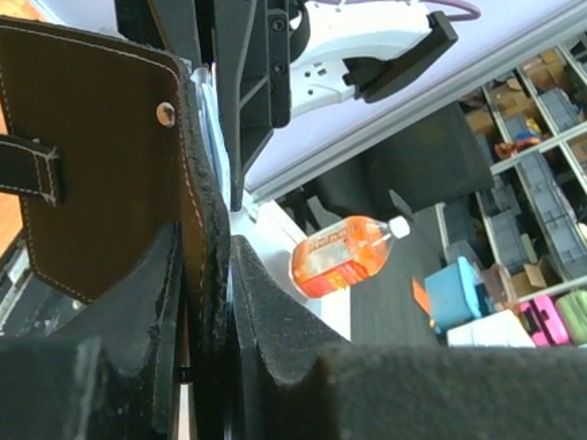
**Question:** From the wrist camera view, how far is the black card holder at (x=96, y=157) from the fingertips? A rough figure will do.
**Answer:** 0.04 meters

